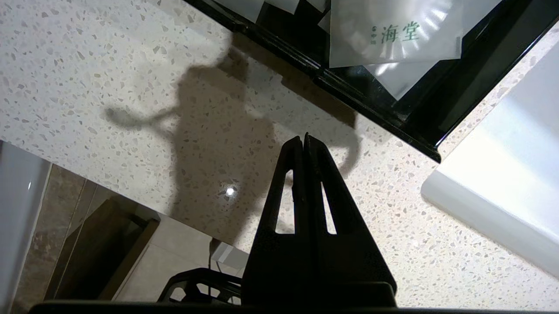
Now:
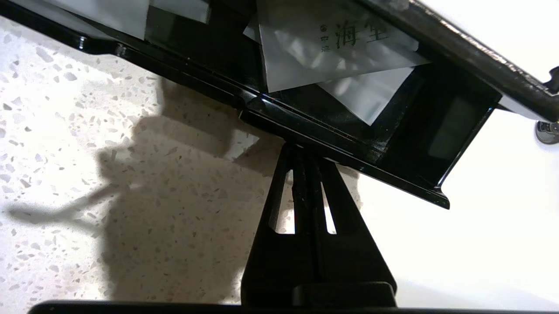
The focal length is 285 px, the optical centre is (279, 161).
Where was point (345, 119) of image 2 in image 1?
moved
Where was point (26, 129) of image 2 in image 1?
out of view
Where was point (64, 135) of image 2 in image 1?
out of view
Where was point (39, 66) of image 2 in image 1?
out of view
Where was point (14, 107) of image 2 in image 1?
out of view
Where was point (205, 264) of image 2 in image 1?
[304, 121]
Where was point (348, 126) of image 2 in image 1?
moved
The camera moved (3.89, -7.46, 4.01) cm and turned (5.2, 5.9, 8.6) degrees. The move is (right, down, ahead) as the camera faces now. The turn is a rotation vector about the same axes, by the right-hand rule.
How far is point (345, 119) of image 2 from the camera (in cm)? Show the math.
Match in image 1: it moved, so can't triangulate
Estimated depth ≈ 12.9 cm
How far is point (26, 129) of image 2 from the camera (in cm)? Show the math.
Match in image 1: out of view, so can't triangulate
Estimated depth ≈ 13.4 cm
